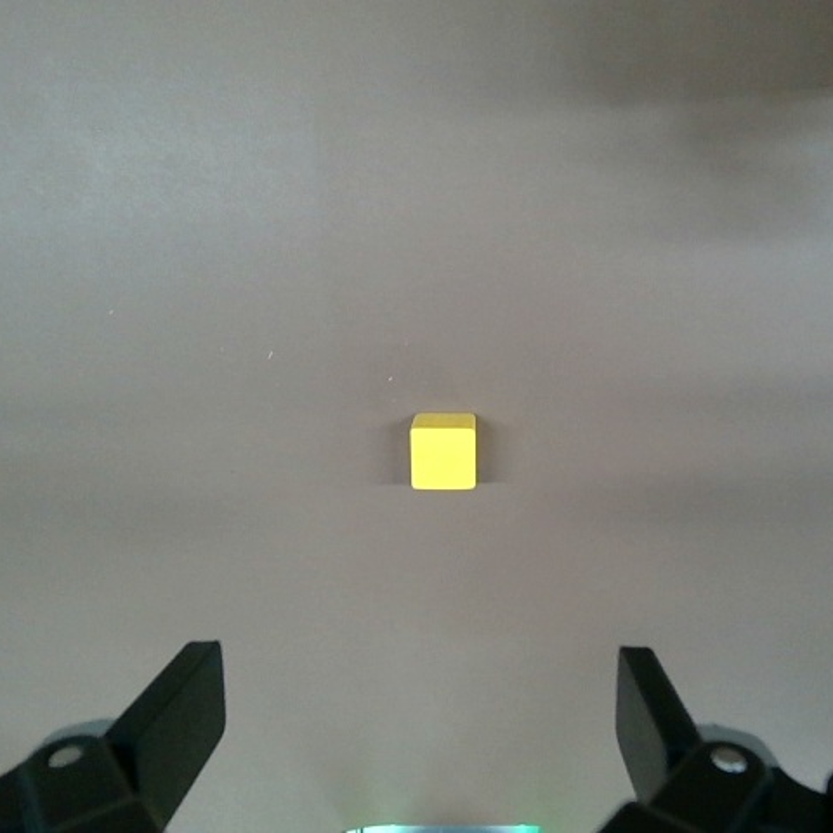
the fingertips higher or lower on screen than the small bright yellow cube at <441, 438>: lower
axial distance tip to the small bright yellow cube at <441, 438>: 0.35 m
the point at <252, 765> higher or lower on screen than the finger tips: lower
